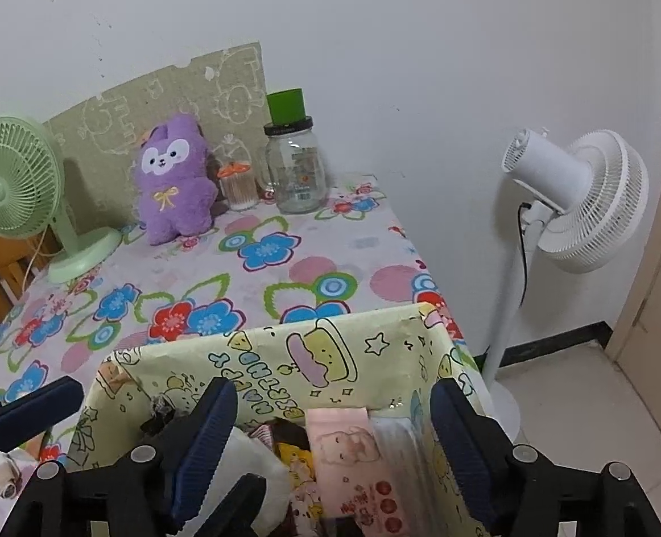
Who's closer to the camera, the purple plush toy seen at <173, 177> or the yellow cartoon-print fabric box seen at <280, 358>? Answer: the yellow cartoon-print fabric box
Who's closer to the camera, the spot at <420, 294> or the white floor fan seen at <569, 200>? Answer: the spot at <420, 294>
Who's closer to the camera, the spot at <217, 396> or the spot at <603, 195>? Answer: the spot at <217, 396>
